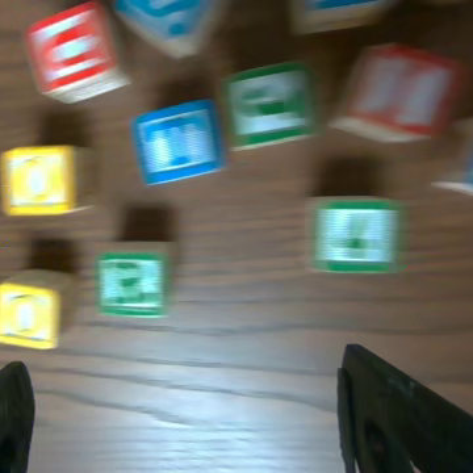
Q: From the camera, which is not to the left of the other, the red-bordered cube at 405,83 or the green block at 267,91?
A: the red-bordered cube
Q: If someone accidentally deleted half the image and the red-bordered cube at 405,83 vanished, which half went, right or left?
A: right
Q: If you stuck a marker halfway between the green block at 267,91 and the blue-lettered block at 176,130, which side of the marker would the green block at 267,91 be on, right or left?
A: right
